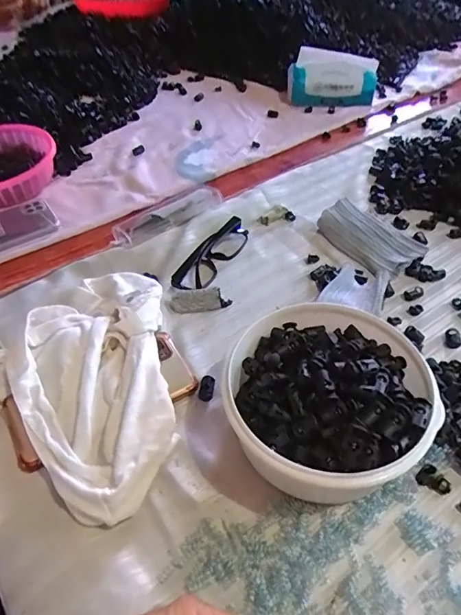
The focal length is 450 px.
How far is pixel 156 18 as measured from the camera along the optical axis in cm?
107.4

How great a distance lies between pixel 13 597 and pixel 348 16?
3.947 ft

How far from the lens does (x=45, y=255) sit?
24.14 inches

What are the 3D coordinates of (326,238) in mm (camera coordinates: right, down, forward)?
(122, -87, 563)

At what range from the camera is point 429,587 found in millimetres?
313

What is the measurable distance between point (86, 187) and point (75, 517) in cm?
52.0

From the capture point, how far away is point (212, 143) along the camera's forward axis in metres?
0.794

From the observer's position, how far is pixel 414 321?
1.573ft

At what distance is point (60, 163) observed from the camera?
79.9 cm

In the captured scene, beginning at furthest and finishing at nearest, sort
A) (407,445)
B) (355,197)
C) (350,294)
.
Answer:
(355,197), (350,294), (407,445)

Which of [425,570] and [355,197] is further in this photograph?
[355,197]

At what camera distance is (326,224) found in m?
0.566

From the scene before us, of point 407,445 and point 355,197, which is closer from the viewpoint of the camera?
point 407,445

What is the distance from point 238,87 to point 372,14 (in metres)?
0.370

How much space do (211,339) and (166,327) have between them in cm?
5.2

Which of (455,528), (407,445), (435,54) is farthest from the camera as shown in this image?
(435,54)

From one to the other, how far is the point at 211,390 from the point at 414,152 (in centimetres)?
50.1

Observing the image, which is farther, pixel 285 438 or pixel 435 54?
pixel 435 54

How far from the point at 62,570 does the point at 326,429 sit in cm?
21.5

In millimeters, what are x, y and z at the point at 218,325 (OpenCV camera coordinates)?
(-13, 20, 492)

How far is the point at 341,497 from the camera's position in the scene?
0.346 meters

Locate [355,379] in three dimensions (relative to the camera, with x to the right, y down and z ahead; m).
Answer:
(0.095, 0.055, 0.338)

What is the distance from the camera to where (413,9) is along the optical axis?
1.081m
